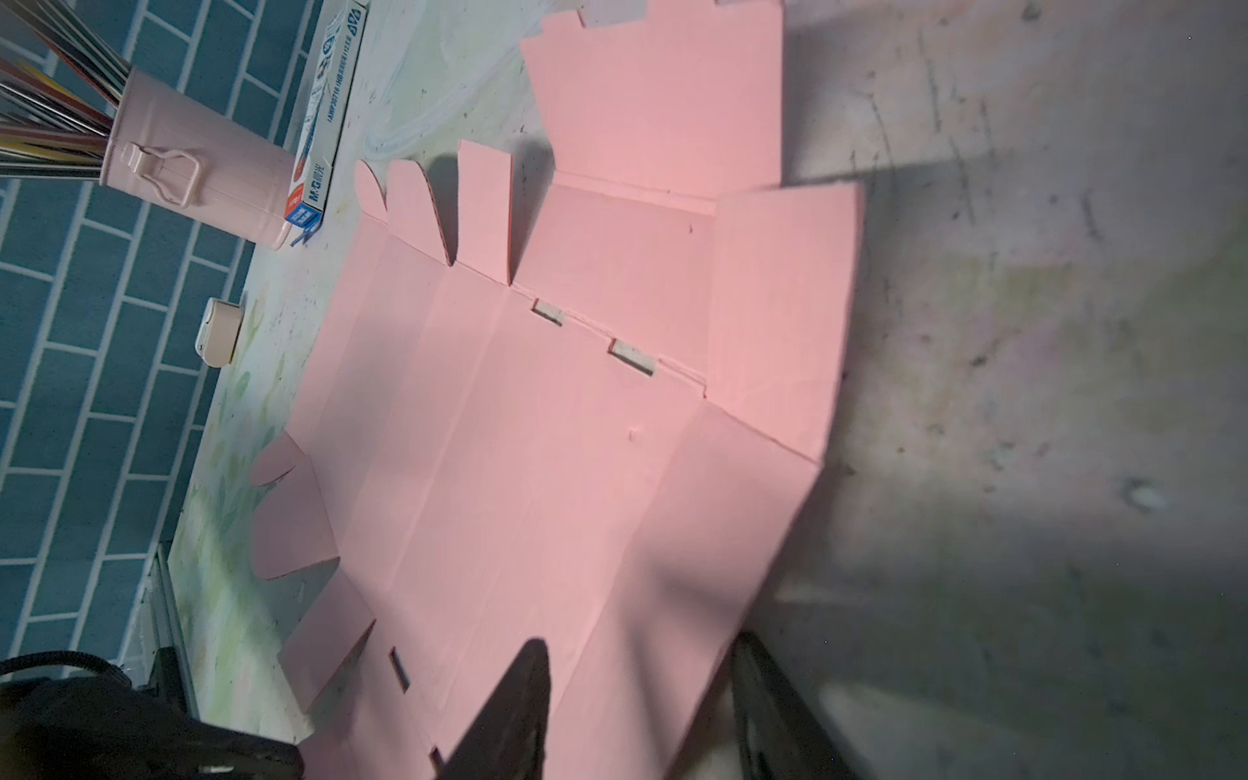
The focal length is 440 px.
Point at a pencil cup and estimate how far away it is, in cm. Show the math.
Pixel: (188, 160)
Opposite edges: (185, 215), (223, 116)
Apparent size = √((223 - 185)² + (215 - 116)²) = 106 px
Physical size ≈ 8.7 cm
Depth = focal length · physical size / apparent size = 440 · 8.7 / 106 = 36.1 cm
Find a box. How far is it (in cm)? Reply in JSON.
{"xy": [340, 44], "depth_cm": 37.6}
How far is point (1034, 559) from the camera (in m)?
0.073
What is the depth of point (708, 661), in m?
0.096
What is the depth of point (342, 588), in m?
0.215
